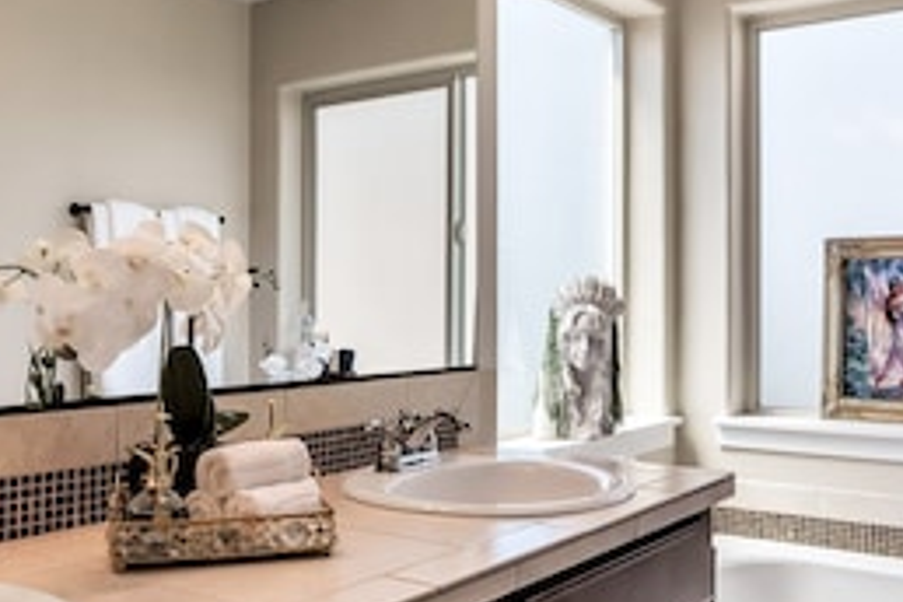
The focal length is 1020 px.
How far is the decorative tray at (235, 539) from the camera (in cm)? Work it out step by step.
Edge pixels: (107, 545), (335, 528)
Real size ~ 27.2 cm
Size in the image = sqrt((335 - 107)**2 + (545 - 528)**2) = 229 px
Distance = focal length * real size / size in the image = 1020 * 27.2 / 229 = 121.2 cm
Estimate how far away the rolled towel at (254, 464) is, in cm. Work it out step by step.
Edge pixels: (196, 478), (309, 453)
Real size ~ 14.5 cm
Size in the image = sqrt((309 - 196)**2 + (478 - 453)**2) = 116 px
Distance = focal length * real size / size in the image = 1020 * 14.5 / 116 = 127.5 cm
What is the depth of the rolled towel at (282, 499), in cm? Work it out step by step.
Edge pixels: (226, 510), (322, 493)
Real size ~ 12.1 cm
Size in the image = sqrt((322 - 226)**2 + (510 - 493)**2) = 97 px
Distance = focal length * real size / size in the image = 1020 * 12.1 / 97 = 127.2 cm
